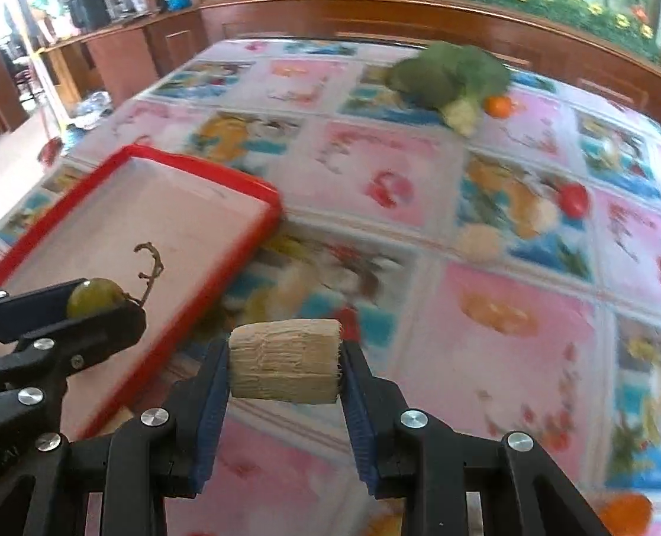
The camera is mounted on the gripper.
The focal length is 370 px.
Q: For this image, determine the depth of the spot at pixel [380, 533].
A: 75 cm
B: 14 cm
C: 25 cm
D: 43 cm
A: B: 14 cm
Q: Please tell me whether the spot at pixel [108, 95] or the spot at pixel [332, 363] is farther from the camera.
A: the spot at pixel [332, 363]
B: the spot at pixel [108, 95]
A: B: the spot at pixel [108, 95]
Q: Say whether the spot at pixel [571, 224] sits closer to the lens than the spot at pixel [240, 33] does.
A: No
B: Yes
A: B: Yes
